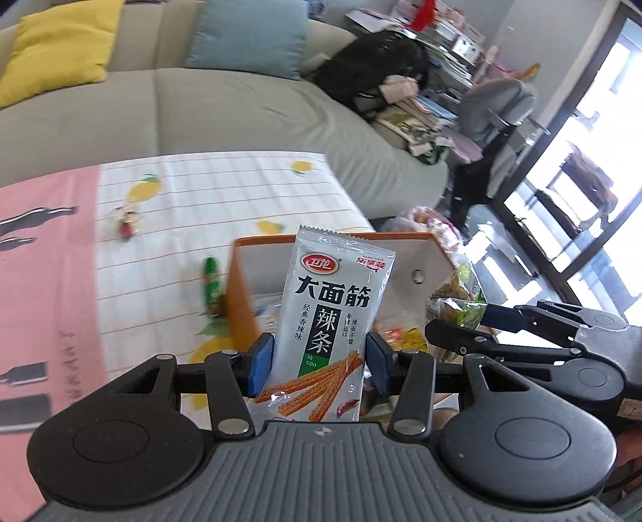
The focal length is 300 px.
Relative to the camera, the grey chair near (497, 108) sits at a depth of 0.99 m.
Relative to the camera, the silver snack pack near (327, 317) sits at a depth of 0.15 m.
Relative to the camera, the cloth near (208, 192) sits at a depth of 0.47 m.
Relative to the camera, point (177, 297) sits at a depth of 0.34 m.
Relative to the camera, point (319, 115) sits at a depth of 0.81 m.
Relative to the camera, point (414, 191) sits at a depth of 1.01 m.
